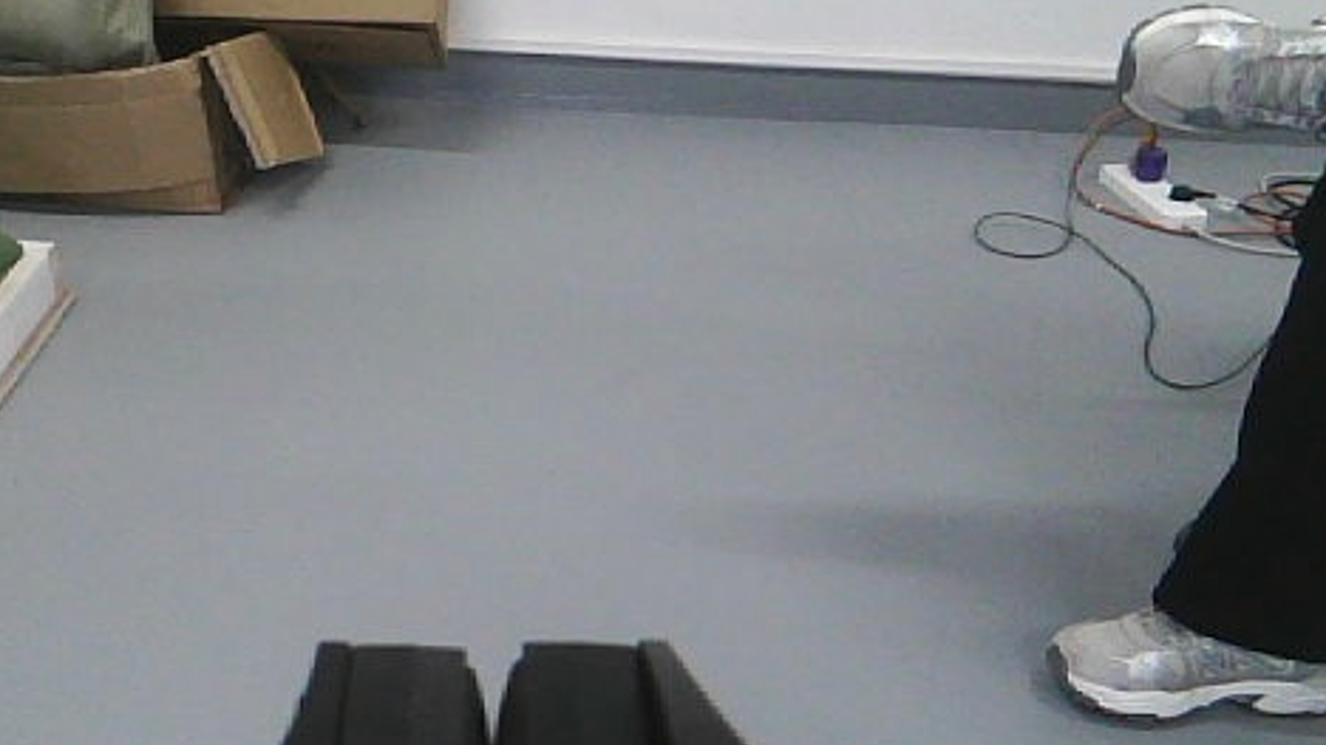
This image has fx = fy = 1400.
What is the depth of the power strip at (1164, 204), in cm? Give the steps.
Actual span ≈ 19.6 cm
Endpoints: (1101, 173), (1205, 225)
Span in pixels = √((1205 − 1101)² + (225 − 173)²) = 116 px
Depth = focal length × actual span ÷ span in pixels = 1400 × 19.6 ÷ 116 = 236.6 cm
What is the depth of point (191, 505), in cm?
166.4
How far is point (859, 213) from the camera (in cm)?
239.3
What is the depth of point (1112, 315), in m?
2.10
